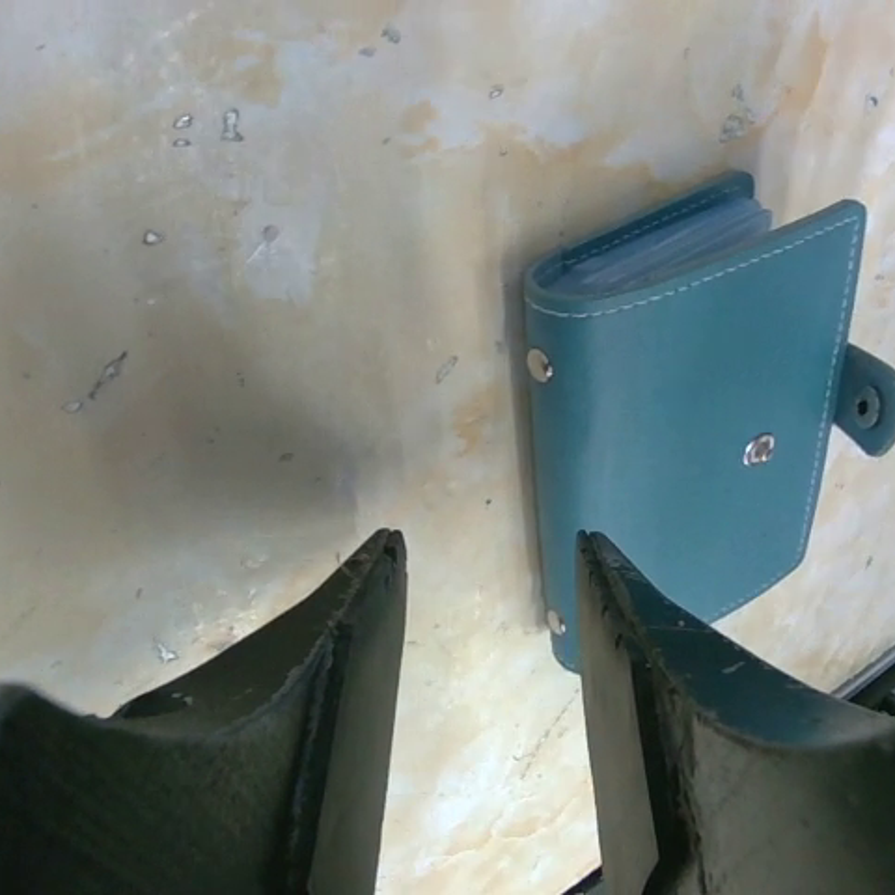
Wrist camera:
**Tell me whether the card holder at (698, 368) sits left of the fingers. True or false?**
false

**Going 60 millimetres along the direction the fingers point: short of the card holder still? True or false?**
false

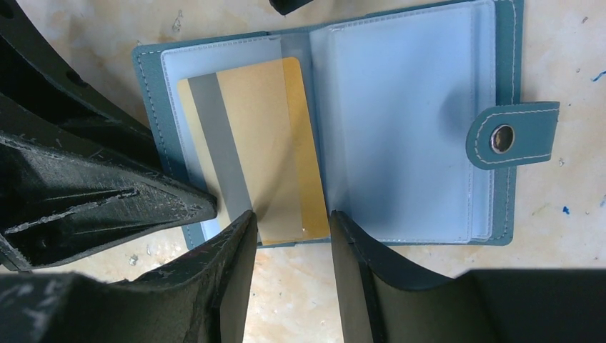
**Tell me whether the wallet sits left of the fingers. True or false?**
false

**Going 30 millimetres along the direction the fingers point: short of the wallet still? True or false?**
false

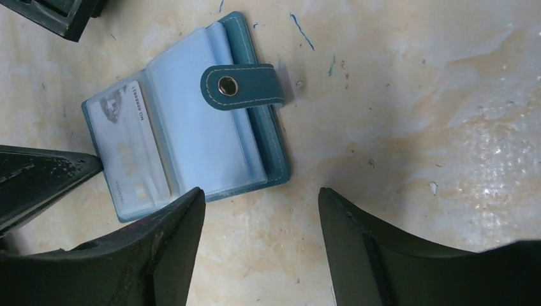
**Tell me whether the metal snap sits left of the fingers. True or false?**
true

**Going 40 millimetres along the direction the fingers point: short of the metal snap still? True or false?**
false

